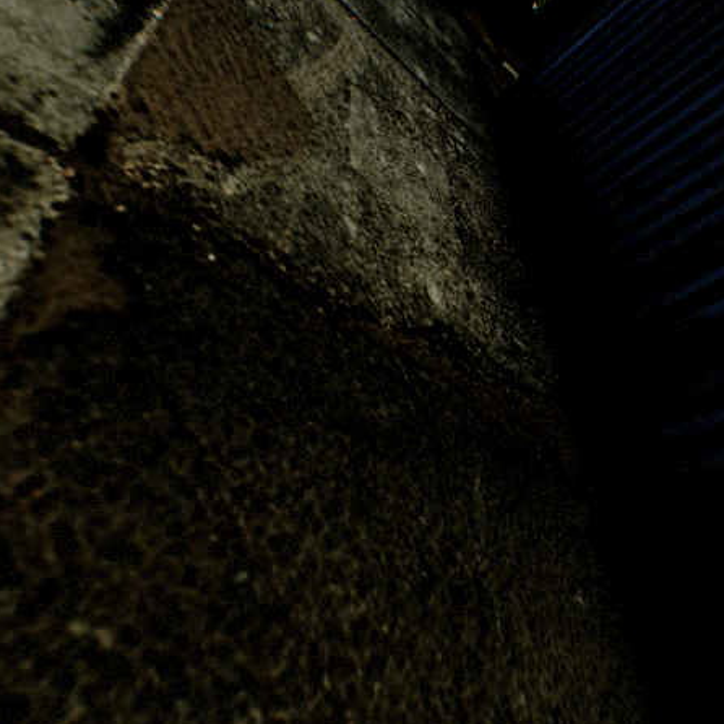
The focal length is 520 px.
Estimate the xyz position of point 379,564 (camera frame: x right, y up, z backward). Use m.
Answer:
(0.07, -0.91, -2.36)

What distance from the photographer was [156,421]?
1.93 metres

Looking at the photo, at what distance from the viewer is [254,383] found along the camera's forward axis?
7.65 ft

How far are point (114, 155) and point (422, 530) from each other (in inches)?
92.3

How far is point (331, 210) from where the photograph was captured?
347 centimetres

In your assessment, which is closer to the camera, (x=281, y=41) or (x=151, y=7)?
(x=151, y=7)

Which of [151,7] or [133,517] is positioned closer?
[133,517]

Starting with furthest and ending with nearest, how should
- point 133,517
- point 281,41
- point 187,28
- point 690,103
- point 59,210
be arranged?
point 690,103, point 281,41, point 187,28, point 59,210, point 133,517

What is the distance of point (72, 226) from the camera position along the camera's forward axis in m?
2.05

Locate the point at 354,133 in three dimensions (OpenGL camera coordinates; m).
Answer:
(-0.07, 1.88, -4.25)

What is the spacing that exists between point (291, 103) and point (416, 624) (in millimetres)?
3459

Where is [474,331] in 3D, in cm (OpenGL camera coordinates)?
(88, 24, -410)

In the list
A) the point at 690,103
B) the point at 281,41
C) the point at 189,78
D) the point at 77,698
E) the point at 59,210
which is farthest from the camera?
the point at 690,103

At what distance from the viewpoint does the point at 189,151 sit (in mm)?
2741

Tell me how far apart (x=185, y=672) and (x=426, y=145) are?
501cm

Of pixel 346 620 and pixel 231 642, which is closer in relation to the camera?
pixel 231 642

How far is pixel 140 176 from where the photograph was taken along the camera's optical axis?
242 cm

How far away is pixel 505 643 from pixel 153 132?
3.18m

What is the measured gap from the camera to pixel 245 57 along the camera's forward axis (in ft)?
11.8

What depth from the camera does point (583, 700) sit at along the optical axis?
2932 millimetres

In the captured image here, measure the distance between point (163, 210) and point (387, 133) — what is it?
9.58 feet

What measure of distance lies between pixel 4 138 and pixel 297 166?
5.81 feet

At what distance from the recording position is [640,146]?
5.67m
